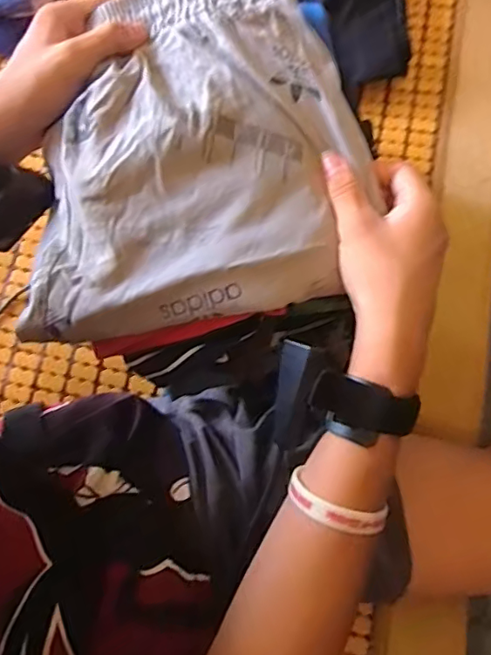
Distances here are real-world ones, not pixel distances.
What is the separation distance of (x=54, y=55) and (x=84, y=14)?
0.195 feet

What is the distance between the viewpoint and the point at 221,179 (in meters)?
0.364

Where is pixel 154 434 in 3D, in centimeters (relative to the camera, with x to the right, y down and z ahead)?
(-8.0, 9.4, 50.2)

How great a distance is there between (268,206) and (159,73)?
5.22 inches

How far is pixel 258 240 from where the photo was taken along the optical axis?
13.86 inches

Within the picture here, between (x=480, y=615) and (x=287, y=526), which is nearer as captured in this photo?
(x=287, y=526)

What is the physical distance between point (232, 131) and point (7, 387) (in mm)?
416

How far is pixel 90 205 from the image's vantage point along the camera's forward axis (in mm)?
360

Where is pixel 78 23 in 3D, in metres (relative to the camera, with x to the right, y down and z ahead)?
(-0.129, -0.234, 0.414)

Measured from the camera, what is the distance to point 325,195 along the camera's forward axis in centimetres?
37.4

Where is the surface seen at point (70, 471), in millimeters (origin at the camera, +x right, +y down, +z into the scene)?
(-144, 117, 471)

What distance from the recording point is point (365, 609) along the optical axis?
555 mm

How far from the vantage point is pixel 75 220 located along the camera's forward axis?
370mm

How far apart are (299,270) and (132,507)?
250mm

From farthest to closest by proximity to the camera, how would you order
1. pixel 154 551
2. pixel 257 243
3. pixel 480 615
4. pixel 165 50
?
1. pixel 480 615
2. pixel 154 551
3. pixel 165 50
4. pixel 257 243

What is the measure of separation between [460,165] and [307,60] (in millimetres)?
343

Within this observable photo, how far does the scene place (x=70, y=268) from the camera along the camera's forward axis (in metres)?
0.359

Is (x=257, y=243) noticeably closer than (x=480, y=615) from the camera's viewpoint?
Yes

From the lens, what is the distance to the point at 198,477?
47.8cm

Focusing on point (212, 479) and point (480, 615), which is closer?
point (212, 479)

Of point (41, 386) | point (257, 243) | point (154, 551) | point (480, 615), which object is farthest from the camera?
point (480, 615)

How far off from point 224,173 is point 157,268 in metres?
0.078

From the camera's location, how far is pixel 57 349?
0.634m
